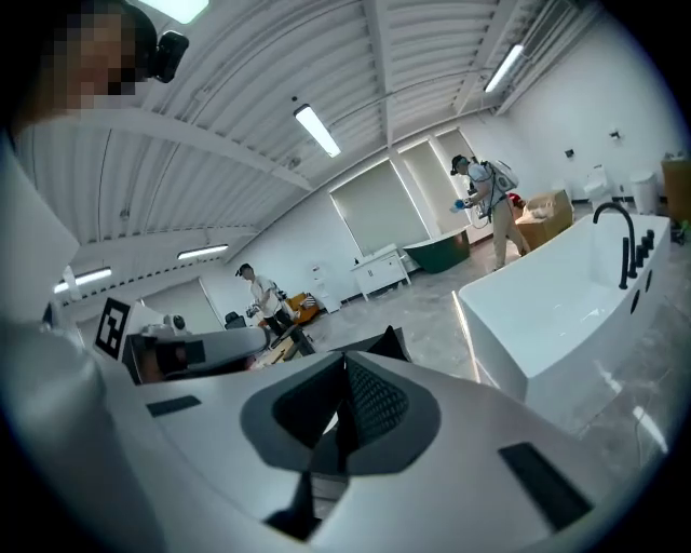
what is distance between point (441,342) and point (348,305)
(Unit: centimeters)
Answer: approx. 259.4 cm
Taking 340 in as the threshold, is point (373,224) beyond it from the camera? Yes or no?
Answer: no
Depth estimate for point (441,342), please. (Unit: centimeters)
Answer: approx. 131.7 cm
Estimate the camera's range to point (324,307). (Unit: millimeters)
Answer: approx. 4137 mm
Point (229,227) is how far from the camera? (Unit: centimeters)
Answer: approx. 321.1 cm
